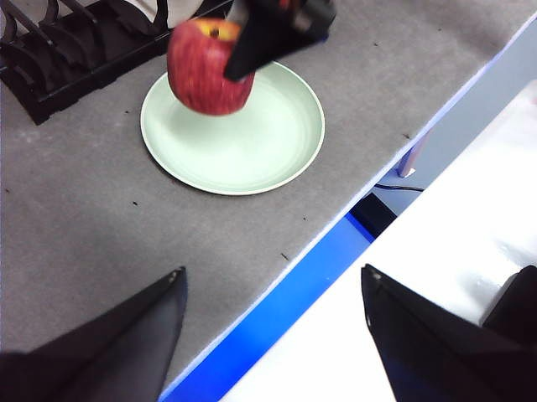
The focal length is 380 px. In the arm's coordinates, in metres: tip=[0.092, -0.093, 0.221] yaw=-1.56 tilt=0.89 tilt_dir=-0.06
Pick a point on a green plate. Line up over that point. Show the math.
Green plate: pixel (250, 151)
Going straight down, the gripper lands at: (253, 366)
Error right in the image ≈ -0.011 m
Error up in the image ≈ 0.219 m
Image right, in the arm's axes = (cos(yaw), sin(yaw)) = (cos(-1.56), sin(-1.56)) = (0.011, -1.000)
Image up, in the arm's axes = (-sin(yaw), cos(yaw)) = (1.000, 0.011)
Move = error right × image right + error up × image up = -0.011 × (0.011, -1.000) + 0.219 × (1.000, 0.011) = (0.219, 0.013) m
Target = tip + move = (0.092, -0.093) + (0.219, 0.013) = (0.311, -0.080) m
Distance to move = √(0.219² + 0.013²) = 0.219 m
Lined up before moving (within 0.02 m)? 0.219 ≥ 0.02, so no
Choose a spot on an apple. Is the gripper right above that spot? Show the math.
Apple: pixel (202, 42)
Going straight down, the gripper lands at: (253, 366)
Error right in the image ≈ -0.054 m
Error up in the image ≈ 0.232 m
Image right, in the arm's axes = (cos(yaw), sin(yaw)) = (cos(-1.56), sin(-1.56)) = (0.011, -1.000)
Image up, in the arm's axes = (-sin(yaw), cos(yaw)) = (1.000, 0.011)
Move = error right × image right + error up × image up = -0.054 × (0.011, -1.000) + 0.232 × (1.000, 0.011) = (0.231, 0.057) m
Target = tip + move = (0.092, -0.093) + (0.231, 0.057) = (0.323, -0.036) m
Distance to move = √(0.231² + 0.057²) = 0.238 m
Lined up (within 0.02 m)? 0.238 ≥ 0.02, so no
